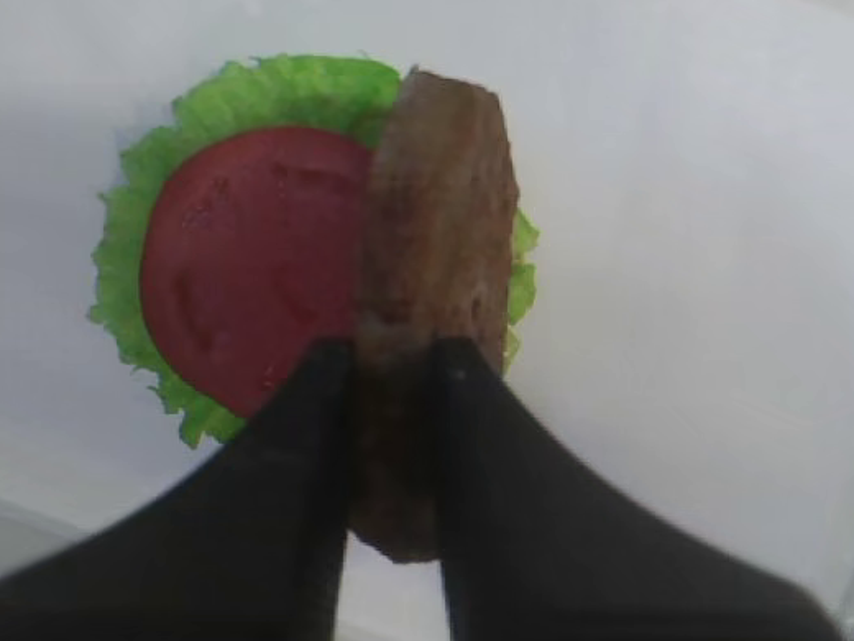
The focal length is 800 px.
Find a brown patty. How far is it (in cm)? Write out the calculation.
Pixel: (442, 186)
Edges: (410, 560), (452, 79)
Apparent span = √((452 − 410)² + (560 − 79)²) = 483 px
Actual span ≈ 7.8 cm
Distance from the camera = focal length × actual span / apparent span = 800 × 7.8 / 483 = 12.9 cm
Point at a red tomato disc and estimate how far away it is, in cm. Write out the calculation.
Pixel: (248, 263)
Edges: (234, 412), (264, 129)
Apparent span = √((264 − 234)² + (412 − 129)²) = 285 px
Actual span ≈ 7.9 cm
Distance from the camera = focal length × actual span / apparent span = 800 × 7.9 / 285 = 22.2 cm
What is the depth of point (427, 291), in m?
0.12
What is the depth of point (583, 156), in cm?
22.1
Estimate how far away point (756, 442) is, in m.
0.23
